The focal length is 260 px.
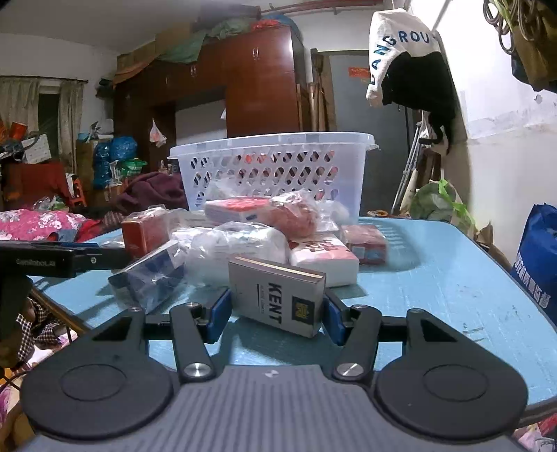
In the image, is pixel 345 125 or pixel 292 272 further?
pixel 345 125

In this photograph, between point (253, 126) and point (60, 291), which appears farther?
point (253, 126)

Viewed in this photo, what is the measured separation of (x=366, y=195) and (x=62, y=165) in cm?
382.3

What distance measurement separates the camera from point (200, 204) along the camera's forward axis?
0.359 metres

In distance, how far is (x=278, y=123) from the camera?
242.8cm

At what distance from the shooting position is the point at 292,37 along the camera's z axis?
2174 mm

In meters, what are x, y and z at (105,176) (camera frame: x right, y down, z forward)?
(-2.254, -0.736, 2.822)

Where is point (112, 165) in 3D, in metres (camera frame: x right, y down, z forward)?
(-2.107, -0.861, 2.769)

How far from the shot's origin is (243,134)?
256.6cm

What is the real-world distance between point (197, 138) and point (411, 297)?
3.521 m

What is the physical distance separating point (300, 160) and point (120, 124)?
3.851 meters

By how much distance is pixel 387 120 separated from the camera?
239.3cm

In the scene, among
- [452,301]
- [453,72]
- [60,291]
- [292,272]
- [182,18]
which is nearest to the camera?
[292,272]

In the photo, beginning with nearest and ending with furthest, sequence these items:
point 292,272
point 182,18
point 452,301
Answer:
point 292,272 < point 452,301 < point 182,18

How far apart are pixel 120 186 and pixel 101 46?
2570 millimetres

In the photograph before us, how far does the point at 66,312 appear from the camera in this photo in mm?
157

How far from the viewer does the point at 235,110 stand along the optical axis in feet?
8.260

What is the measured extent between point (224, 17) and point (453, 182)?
9.839 feet

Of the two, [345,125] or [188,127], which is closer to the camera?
[345,125]

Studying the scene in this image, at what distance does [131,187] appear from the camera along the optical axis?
45.26 inches

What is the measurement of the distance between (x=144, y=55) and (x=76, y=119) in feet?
4.501

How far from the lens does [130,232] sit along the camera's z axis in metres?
0.206

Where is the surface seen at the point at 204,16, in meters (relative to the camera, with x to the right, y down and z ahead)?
(-0.883, -2.636, 2.249)
